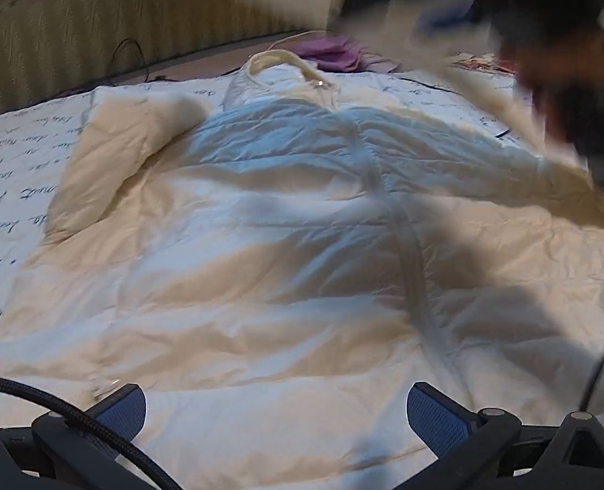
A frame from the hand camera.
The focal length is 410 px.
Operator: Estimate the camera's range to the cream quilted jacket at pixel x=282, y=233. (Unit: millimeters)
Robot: 268
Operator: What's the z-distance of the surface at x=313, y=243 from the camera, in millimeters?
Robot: 259
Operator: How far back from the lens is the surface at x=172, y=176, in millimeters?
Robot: 324
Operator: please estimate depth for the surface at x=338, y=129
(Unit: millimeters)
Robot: 358
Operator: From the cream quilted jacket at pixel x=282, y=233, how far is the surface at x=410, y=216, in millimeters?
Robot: 91
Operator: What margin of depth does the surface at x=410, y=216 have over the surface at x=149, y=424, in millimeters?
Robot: 111
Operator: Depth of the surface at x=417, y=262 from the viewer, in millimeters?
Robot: 255
